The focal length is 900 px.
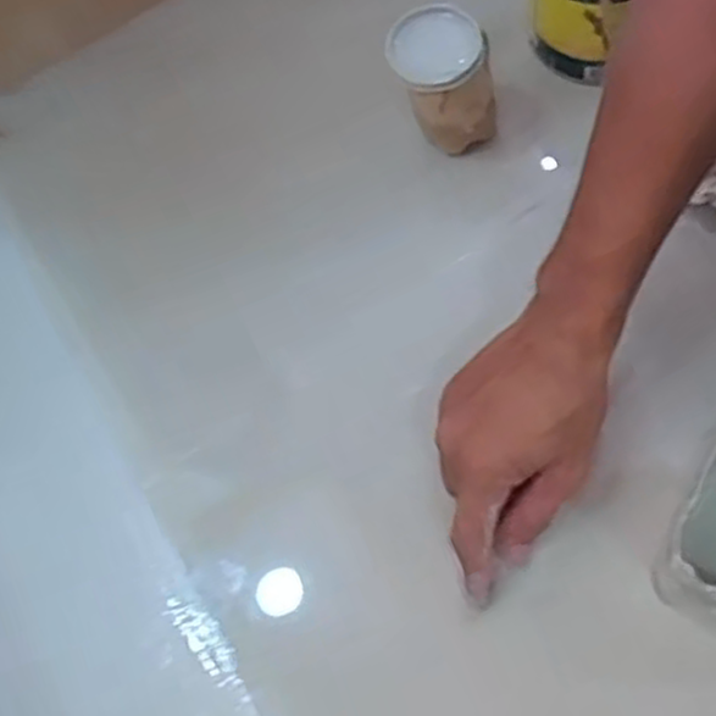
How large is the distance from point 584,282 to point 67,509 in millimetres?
354

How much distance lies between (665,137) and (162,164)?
1.318ft

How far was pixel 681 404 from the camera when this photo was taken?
1.705ft

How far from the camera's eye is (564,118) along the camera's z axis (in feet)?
1.893

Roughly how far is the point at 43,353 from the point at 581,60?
0.409 meters

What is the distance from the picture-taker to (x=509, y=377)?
46.8 cm

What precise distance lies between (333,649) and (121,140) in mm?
383

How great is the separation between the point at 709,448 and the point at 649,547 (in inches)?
2.66

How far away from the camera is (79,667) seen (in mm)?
563

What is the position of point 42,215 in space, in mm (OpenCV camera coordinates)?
(-214, -105, 674)

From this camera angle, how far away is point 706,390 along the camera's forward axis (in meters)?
0.518

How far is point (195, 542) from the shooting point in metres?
0.556

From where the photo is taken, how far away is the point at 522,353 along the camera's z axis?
0.467m

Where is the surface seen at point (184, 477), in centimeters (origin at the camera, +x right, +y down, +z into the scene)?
(-9.5, 6.6, 56.9)

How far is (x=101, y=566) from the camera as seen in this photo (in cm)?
59.2

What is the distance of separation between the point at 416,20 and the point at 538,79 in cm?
15.0

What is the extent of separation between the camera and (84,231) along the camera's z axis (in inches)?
26.37

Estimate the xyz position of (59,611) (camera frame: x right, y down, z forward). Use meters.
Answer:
(-0.163, 0.139, 0.579)
